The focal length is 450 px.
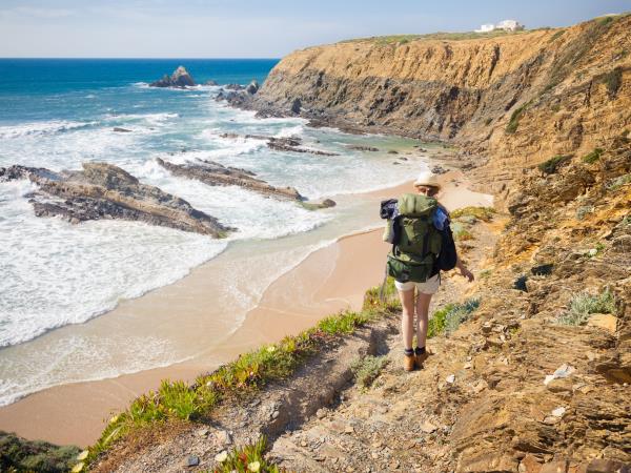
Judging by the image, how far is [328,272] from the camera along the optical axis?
15.4 m

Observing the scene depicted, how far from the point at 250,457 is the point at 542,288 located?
386 centimetres

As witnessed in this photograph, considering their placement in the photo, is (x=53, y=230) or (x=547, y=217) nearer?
(x=547, y=217)

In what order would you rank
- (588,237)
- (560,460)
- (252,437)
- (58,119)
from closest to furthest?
(560,460) < (252,437) < (588,237) < (58,119)

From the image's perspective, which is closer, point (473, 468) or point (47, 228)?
point (473, 468)

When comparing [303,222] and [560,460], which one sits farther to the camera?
[303,222]

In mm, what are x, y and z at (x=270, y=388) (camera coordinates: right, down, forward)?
(-596, 2027, 6023)

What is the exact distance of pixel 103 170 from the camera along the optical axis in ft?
79.1

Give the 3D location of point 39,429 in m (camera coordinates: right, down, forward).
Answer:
(-5.32, 3.72, 8.70)

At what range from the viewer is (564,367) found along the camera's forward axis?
3.56m

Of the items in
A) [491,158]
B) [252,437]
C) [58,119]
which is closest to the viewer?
[252,437]

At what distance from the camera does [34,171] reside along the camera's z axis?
2648 centimetres

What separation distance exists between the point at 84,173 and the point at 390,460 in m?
25.1

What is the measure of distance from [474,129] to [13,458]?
145ft

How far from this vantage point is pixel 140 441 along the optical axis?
5.24 metres

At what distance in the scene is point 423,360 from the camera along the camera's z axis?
222 inches

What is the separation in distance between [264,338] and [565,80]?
836 inches

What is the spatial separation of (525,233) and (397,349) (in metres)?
3.82

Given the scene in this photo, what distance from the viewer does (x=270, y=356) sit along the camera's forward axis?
6543 millimetres

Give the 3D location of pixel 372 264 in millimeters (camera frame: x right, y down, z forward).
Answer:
(2033, 988, 16016)

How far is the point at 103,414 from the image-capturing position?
895 cm

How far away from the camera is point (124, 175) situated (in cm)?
2431

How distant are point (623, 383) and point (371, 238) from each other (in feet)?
51.5
